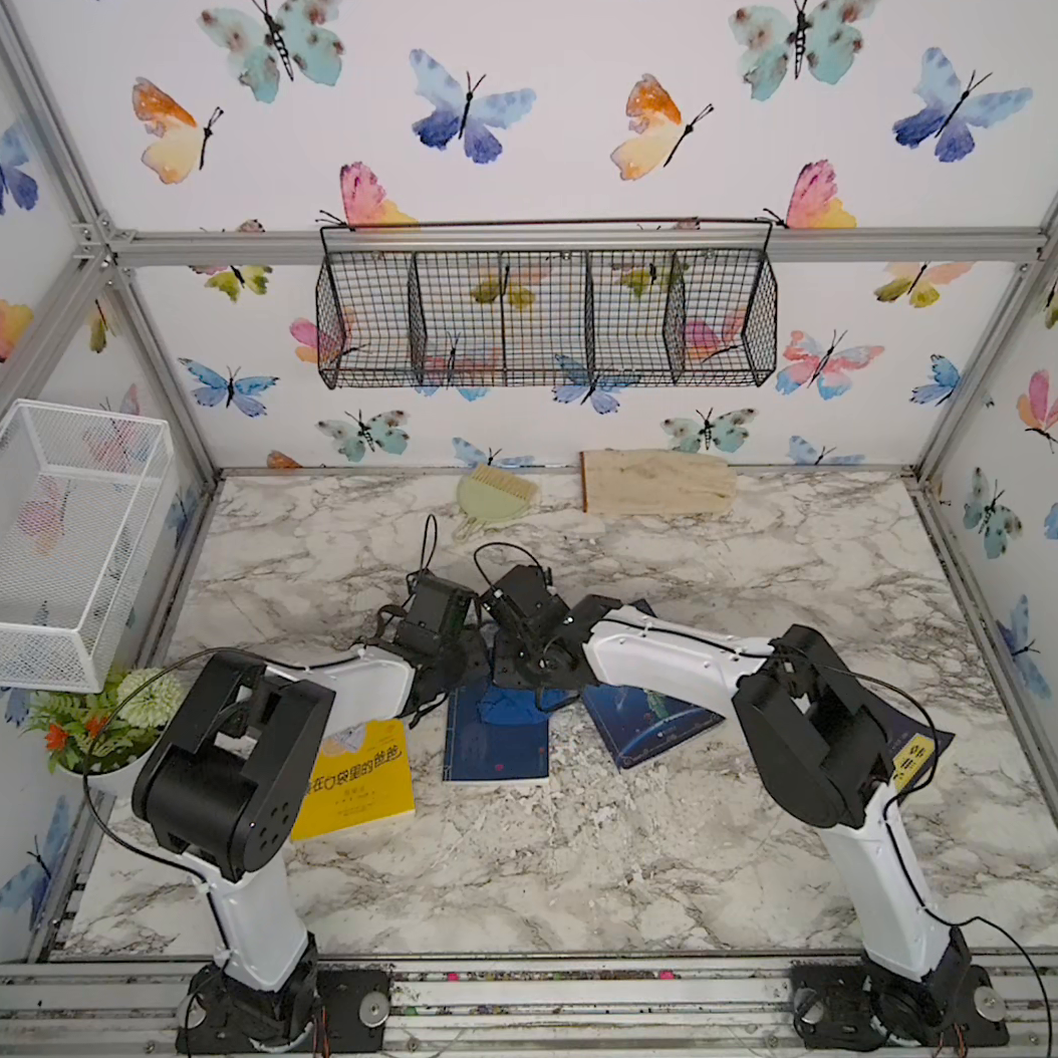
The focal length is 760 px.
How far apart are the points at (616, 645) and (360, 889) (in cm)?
42.2
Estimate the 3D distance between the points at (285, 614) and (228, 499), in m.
0.26
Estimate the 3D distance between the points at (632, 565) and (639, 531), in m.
0.07
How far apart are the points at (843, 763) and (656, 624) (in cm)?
18.7
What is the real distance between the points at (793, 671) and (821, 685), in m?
0.02
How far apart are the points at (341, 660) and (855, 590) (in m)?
0.78
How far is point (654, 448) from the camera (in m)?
1.25
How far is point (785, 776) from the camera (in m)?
0.56
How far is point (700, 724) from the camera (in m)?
0.93
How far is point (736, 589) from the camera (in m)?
1.09
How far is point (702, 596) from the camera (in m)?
1.08
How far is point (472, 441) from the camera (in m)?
1.23
